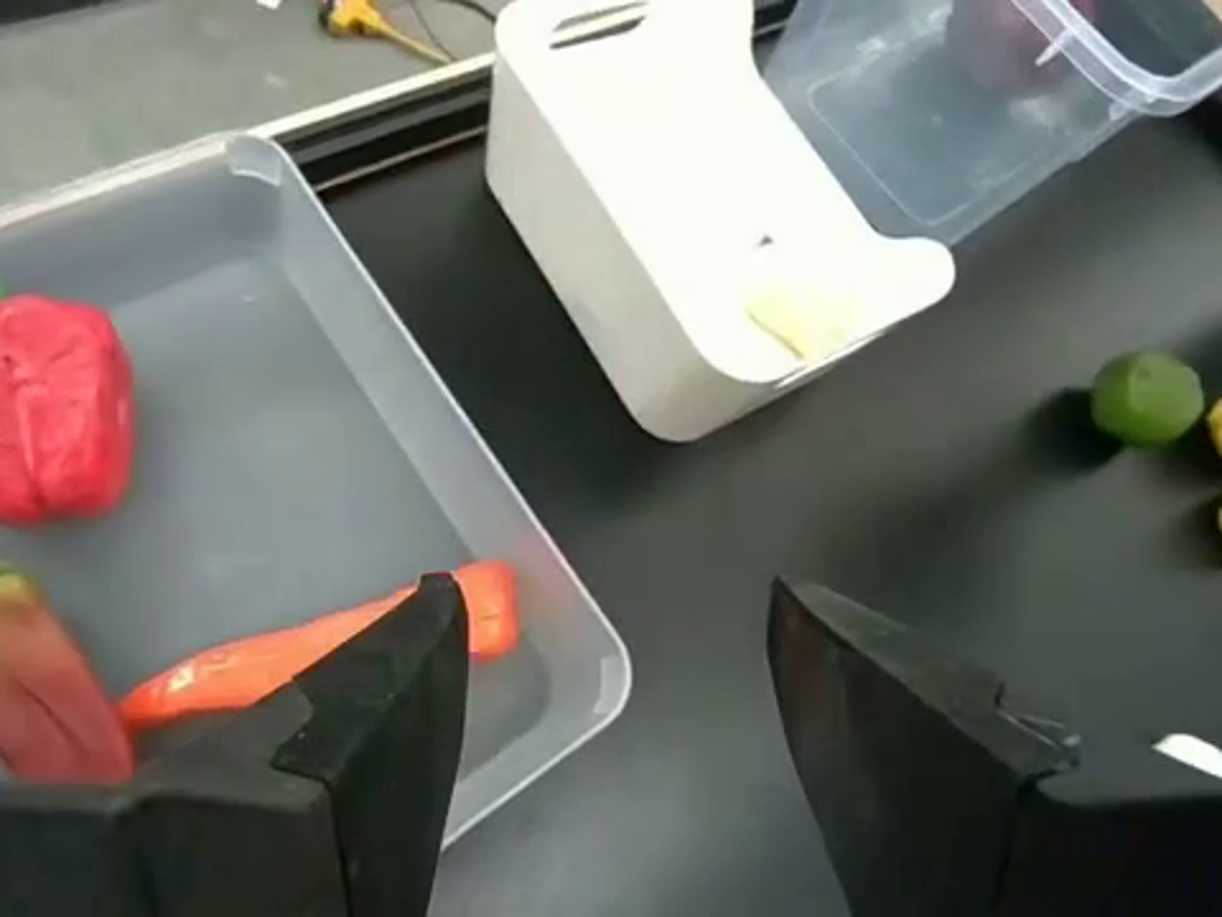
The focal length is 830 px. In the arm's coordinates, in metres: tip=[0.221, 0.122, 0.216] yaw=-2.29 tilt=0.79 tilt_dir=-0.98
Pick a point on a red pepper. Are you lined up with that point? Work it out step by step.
Red pepper: pixel (14, 403)
Spot straight below the gripper: (426, 751)
Offset right in the image ≈ -0.145 m
Offset up in the image ≈ 0.097 m
Image right, in the arm's axes = (cos(yaw), sin(yaw)) = (cos(-2.29), sin(-2.29)) = (-0.659, -0.752)
Image up, in the arm's axes = (-sin(yaw), cos(yaw)) = (0.752, -0.659)
Move = offset right × image right + offset up × image up = -0.145 × (-0.659, -0.752) + 0.097 × (0.752, -0.659) = (0.168, 0.045) m
Target = tip + move = (0.221, 0.122) + (0.168, 0.045) = (0.389, 0.167) m
Distance to move = √(0.168² + 0.045²) = 0.174 m
Lined up (within 0.02 m)? 0.174 ≥ 0.02, so no
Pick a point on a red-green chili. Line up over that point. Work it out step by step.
Red-green chili: pixel (8, 673)
Spot straight below the gripper: (426, 751)
Offset right in the image ≈ -0.138 m
Offset up in the image ≈ 0.018 m
Image right, in the arm's axes = (cos(yaw), sin(yaw)) = (cos(-2.29), sin(-2.29)) = (-0.659, -0.752)
Image up, in the arm's axes = (-sin(yaw), cos(yaw)) = (0.752, -0.659)
Move = offset right × image right + offset up × image up = -0.138 × (-0.659, -0.752) + 0.018 × (0.752, -0.659) = (0.104, 0.092) m
Target = tip + move = (0.221, 0.122) + (0.104, 0.092) = (0.325, 0.214) m
Distance to move = √(0.104² + 0.092²) = 0.139 m
Already lined up (within 0.02 m)? 0.139 ≥ 0.02, so no
